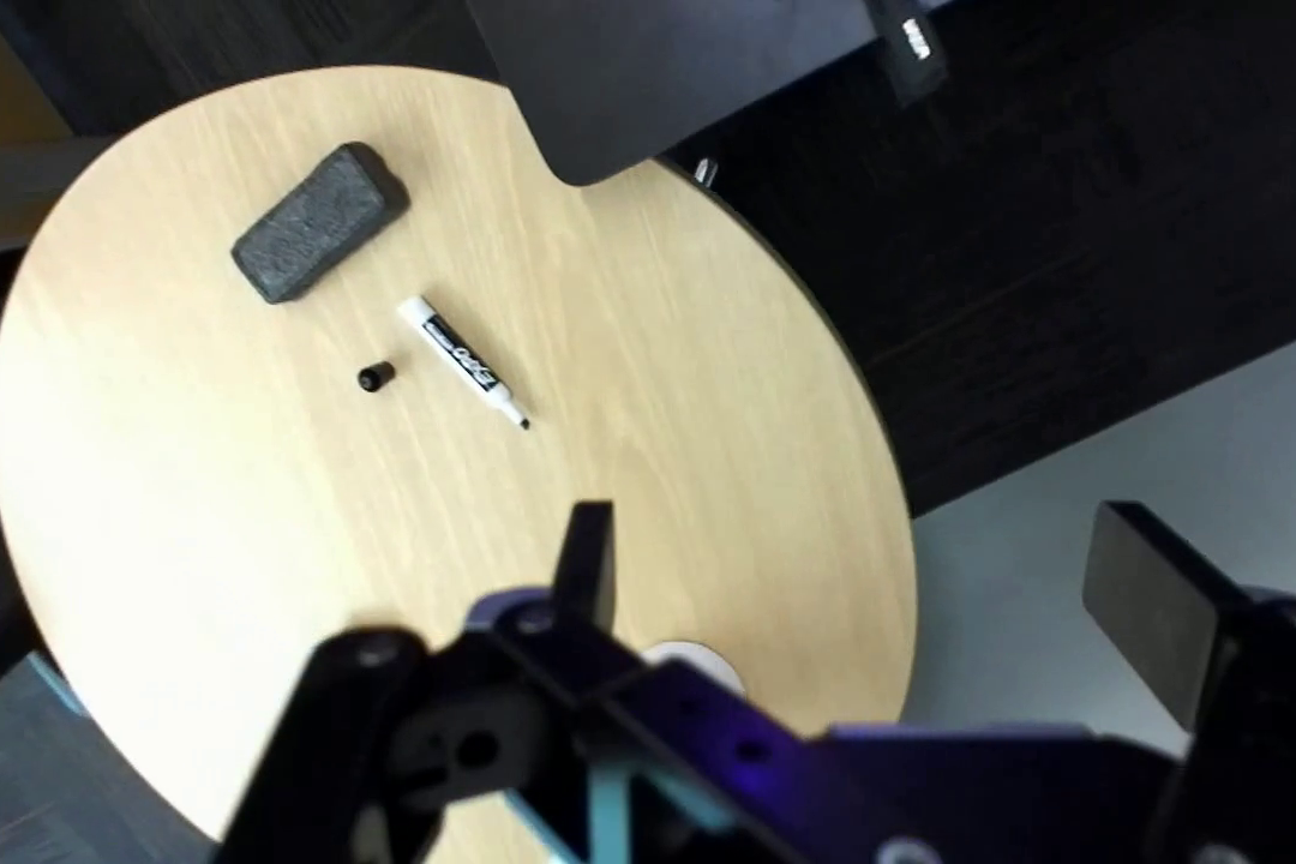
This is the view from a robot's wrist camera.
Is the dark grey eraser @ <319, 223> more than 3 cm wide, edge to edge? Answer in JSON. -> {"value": true}
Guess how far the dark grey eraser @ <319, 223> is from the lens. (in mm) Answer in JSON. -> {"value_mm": 588}
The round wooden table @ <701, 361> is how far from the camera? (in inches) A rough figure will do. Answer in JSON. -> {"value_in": 23}
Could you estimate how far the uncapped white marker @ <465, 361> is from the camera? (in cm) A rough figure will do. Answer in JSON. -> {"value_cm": 61}
